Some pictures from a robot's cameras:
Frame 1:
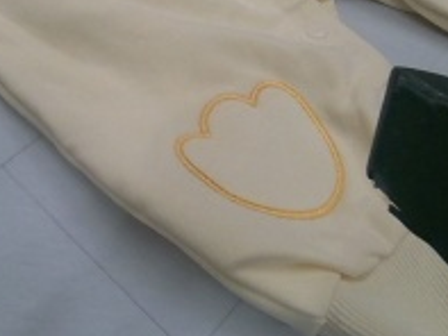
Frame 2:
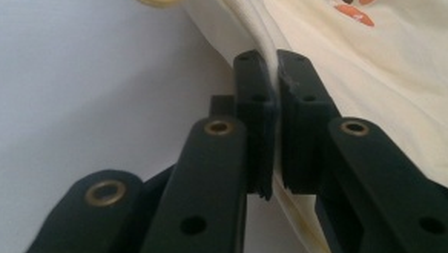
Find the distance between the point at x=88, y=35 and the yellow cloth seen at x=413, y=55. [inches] Approximately 8.5 inches.
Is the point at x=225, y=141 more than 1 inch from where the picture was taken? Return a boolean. True
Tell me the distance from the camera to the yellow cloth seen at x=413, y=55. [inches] Close to 9.0 inches.
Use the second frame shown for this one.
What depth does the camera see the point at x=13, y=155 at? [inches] About 5.9 inches.
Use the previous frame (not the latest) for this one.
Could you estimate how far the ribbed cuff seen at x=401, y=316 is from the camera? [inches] 6.3 inches, roughly.
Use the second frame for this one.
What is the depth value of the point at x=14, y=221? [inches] About 5.5 inches.
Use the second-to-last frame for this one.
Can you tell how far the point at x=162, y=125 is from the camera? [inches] I'd estimate 7.1 inches.
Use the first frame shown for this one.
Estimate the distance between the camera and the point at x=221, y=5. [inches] Estimated at 8.6 inches.
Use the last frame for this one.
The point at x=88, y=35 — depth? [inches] Around 7.2 inches.
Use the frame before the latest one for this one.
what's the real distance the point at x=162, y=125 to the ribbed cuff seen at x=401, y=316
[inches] roughly 3.7 inches
